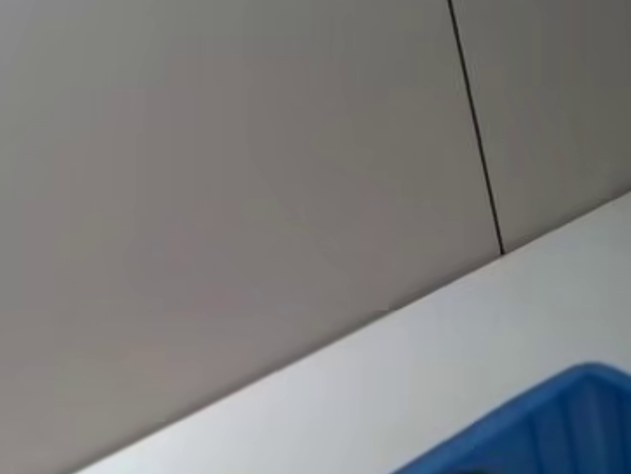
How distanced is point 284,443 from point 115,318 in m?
0.161

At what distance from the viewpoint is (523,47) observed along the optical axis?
2.090ft

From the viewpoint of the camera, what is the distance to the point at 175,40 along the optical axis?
50.2 centimetres

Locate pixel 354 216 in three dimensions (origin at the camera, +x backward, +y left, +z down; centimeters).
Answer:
(-59.6, -3.3, -1.7)

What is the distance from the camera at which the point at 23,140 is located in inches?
18.49

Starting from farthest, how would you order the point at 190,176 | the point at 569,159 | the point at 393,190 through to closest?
the point at 569,159, the point at 393,190, the point at 190,176

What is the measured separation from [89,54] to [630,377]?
15.52 inches

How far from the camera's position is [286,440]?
0.486m

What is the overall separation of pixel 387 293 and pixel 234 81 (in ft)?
0.773

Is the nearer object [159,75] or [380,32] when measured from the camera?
[159,75]

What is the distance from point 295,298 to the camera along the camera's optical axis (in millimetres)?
587

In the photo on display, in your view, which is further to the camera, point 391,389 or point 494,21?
point 494,21

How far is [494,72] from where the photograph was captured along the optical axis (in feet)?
2.063

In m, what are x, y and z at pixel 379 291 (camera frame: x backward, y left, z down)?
(-0.623, -0.057, 0.050)

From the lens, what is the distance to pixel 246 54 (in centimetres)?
52.8

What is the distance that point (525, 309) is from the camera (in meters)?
0.567

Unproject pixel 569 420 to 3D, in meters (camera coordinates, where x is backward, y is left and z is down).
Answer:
(-0.354, -0.130, 0.095)

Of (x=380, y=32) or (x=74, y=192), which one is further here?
(x=380, y=32)

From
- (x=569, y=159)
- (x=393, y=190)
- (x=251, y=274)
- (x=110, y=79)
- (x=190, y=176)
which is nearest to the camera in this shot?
(x=110, y=79)

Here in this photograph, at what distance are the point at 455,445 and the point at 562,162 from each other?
1.414 feet

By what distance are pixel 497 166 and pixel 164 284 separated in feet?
1.074

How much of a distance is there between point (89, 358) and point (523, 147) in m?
0.434

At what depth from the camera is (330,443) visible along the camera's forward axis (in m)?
0.472
